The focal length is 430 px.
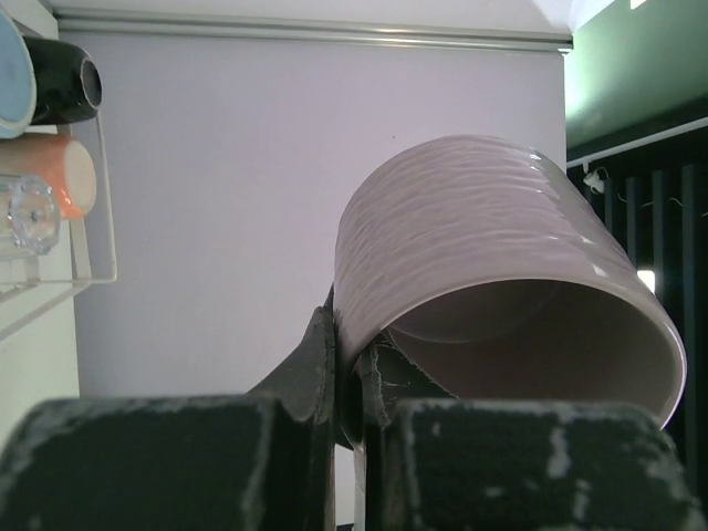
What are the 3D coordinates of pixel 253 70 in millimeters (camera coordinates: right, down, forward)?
(-189, -359, 783)

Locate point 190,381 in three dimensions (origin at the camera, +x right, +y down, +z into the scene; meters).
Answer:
(-0.305, 0.210, 0.785)

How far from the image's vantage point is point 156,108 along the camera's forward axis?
2.474 feet

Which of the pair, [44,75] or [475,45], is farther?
[475,45]

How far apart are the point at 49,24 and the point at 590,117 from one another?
7.938ft

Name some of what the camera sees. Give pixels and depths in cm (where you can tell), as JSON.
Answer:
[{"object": "black mug", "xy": [61, 89], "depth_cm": 38.1}, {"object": "glass tumbler", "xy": [28, 216]}]

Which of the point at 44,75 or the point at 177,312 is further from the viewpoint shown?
the point at 177,312

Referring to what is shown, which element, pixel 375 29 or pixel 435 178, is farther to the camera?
pixel 375 29

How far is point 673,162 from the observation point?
2.03 metres

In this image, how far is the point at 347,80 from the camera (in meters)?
0.82

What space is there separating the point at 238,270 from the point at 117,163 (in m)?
0.28

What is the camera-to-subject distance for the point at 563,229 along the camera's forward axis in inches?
4.11

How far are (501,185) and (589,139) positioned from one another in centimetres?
260.8

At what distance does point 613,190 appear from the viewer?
2.17 metres

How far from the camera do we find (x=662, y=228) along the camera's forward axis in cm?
199.8

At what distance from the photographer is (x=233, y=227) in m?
0.79

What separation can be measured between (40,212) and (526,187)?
400mm

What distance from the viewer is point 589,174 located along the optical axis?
217.6 cm
